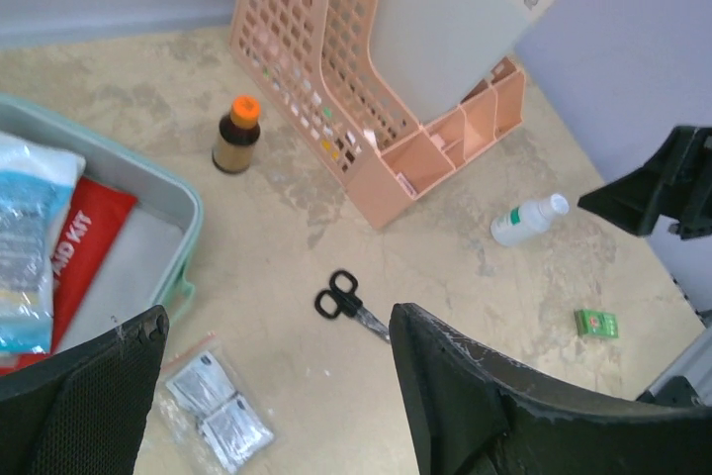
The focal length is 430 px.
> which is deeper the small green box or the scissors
The small green box.
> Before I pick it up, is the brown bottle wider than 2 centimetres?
Yes.
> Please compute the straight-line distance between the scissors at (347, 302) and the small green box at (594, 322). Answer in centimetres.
About 36.6 centimetres.
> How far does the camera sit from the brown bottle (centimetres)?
About 43.4 centimetres.
